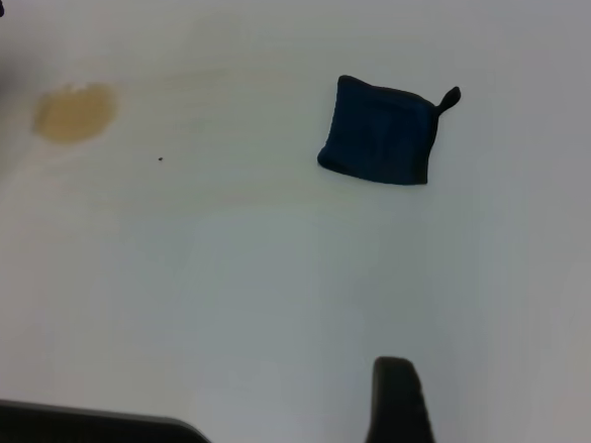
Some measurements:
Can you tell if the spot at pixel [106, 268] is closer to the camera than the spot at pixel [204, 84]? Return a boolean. true
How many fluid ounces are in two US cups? There are 16 US fluid ounces in two US cups.
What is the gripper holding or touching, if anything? The gripper doesn't appear to be holding or touching anything.
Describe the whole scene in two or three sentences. A small dark blue cloth with a loop at one corner lies on a plain, pale surface. A tan stain or spill is on the left, with a tiny dark speck near it. Dark, blurry parts that look like the gripper show at the bottom edge.
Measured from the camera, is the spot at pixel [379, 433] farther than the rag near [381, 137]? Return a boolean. false
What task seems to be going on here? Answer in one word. Wiping
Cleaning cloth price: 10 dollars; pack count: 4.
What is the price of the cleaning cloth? 10 dollars
